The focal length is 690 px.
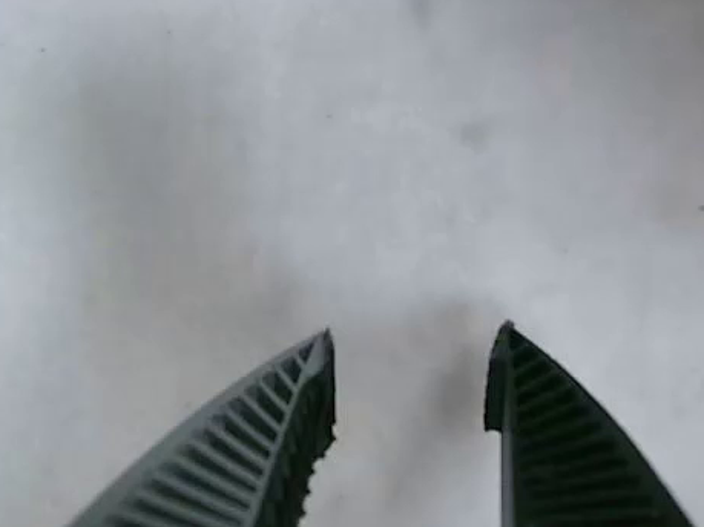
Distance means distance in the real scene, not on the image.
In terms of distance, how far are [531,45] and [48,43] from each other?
14.5cm

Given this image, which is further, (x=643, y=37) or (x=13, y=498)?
(x=13, y=498)

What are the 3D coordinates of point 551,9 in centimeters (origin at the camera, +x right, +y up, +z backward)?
(4.7, 6.0, -16.1)

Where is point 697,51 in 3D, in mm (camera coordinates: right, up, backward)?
(76, 47, -150)

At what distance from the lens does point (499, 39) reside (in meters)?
0.166

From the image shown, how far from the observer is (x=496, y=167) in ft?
0.539

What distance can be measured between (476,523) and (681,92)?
109 millimetres

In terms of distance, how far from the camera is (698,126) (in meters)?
0.149

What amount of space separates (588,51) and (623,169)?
2.9 centimetres

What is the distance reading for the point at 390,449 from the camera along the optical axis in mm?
173

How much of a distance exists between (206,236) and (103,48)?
0.218 feet

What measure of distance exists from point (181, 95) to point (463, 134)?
83 millimetres

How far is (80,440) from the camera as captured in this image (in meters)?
0.204

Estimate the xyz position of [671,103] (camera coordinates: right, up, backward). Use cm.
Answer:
(7.1, 3.6, -15.1)

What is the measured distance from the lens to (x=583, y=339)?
0.156m

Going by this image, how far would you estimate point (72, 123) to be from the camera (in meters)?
0.208

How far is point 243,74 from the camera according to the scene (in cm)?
19.0

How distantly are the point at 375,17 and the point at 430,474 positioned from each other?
0.379ft

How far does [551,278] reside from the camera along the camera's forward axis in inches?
6.33
